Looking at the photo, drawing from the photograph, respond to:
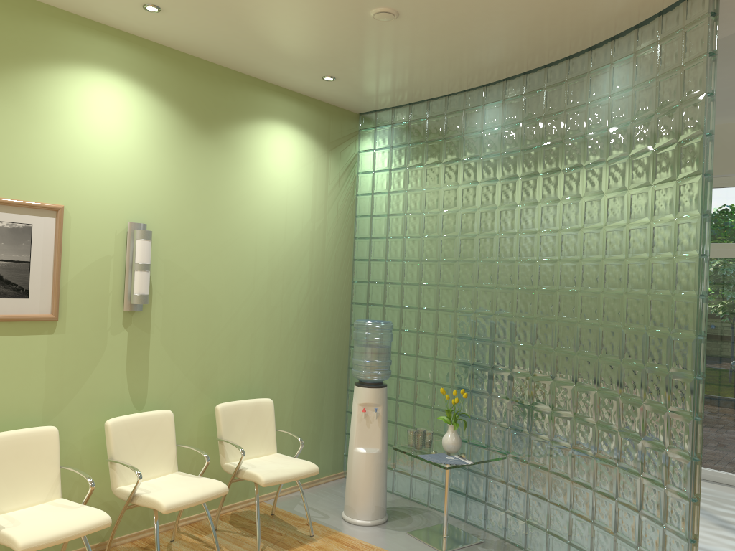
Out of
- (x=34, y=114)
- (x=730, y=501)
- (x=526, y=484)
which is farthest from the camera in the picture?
(x=730, y=501)

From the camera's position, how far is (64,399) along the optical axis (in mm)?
3887

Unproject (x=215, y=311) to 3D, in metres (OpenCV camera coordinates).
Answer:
(-1.13, 0.26, 4.72)

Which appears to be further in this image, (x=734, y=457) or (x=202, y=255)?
(x=734, y=457)

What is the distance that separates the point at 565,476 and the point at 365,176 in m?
3.07

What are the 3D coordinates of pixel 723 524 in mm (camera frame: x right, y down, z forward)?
(2841, 1983, 5075)

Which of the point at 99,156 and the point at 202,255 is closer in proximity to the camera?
the point at 99,156

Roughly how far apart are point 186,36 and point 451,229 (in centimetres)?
240

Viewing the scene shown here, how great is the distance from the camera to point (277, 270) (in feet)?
17.0

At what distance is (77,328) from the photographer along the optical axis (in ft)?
12.9

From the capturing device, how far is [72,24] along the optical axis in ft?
12.7

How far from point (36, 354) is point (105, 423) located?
1.93 feet

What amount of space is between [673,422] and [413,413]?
7.88 feet

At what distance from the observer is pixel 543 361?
170 inches

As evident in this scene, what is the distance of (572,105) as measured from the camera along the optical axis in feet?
13.7

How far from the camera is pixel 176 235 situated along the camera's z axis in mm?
4456

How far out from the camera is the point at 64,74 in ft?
12.6

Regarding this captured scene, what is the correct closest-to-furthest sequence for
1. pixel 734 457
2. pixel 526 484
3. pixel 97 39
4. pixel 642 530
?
1. pixel 642 530
2. pixel 97 39
3. pixel 526 484
4. pixel 734 457

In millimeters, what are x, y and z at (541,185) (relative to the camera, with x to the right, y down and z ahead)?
(1202, -622, 4394)

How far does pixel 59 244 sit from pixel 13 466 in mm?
1283

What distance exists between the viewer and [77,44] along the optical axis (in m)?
3.90

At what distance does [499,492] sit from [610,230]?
207 centimetres

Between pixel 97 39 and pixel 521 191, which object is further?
pixel 521 191
